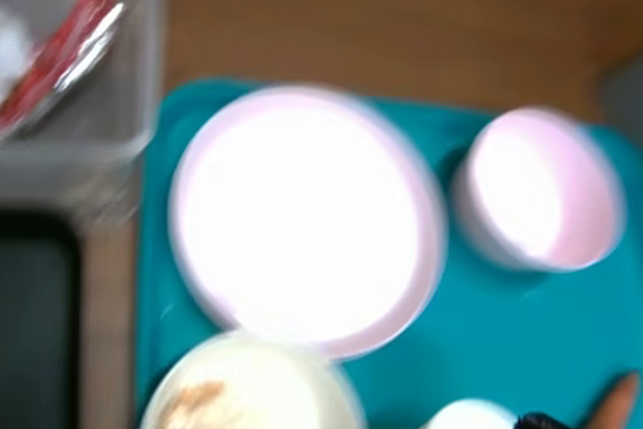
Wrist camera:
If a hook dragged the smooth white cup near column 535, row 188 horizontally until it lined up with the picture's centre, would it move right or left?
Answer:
left
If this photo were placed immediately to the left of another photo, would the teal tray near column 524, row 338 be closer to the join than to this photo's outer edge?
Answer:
yes
